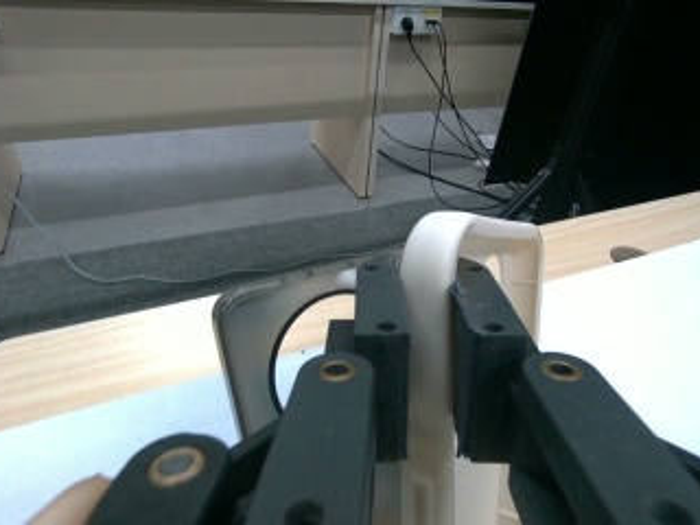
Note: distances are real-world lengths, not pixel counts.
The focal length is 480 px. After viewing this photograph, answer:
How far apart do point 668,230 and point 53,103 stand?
147.5cm

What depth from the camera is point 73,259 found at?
1480mm

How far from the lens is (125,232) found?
1.609 m

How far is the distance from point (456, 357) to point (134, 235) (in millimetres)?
1673

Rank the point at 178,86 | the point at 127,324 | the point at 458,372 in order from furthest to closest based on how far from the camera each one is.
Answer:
the point at 178,86 → the point at 127,324 → the point at 458,372

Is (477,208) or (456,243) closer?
(456,243)

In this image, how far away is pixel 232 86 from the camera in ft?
4.792

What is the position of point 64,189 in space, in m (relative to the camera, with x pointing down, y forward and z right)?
(-0.269, 1.801, -1.043)

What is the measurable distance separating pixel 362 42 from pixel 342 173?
22.59 inches

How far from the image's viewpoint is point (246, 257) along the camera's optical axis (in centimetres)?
152.9

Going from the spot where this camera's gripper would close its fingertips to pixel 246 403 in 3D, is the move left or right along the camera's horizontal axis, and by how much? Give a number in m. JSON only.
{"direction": "left", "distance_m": 0.048}

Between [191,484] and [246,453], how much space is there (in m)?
0.012

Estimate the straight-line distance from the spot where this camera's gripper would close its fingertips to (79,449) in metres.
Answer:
0.232

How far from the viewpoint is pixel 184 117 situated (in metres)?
1.471

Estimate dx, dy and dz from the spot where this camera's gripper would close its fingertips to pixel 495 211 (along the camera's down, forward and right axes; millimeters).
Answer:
(-204, 1671, 540)

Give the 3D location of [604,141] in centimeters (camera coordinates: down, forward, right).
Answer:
(-35.5, 133.7, 74.5)

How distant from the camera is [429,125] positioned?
96.11 inches

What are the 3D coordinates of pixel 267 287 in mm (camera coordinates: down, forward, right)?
(8, 154, -26)

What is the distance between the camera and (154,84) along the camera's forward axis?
54.52 inches

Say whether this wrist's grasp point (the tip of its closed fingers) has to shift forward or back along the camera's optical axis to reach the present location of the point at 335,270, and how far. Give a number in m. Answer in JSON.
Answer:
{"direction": "forward", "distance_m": 0.050}

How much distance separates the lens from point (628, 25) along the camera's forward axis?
3.802 ft

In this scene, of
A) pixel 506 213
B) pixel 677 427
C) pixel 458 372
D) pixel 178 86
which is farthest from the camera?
pixel 506 213

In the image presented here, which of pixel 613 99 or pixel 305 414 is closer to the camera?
pixel 305 414

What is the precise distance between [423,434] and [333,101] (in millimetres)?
1601

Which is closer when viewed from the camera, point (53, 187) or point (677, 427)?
point (677, 427)

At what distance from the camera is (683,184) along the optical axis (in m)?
1.143

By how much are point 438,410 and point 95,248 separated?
1657 mm
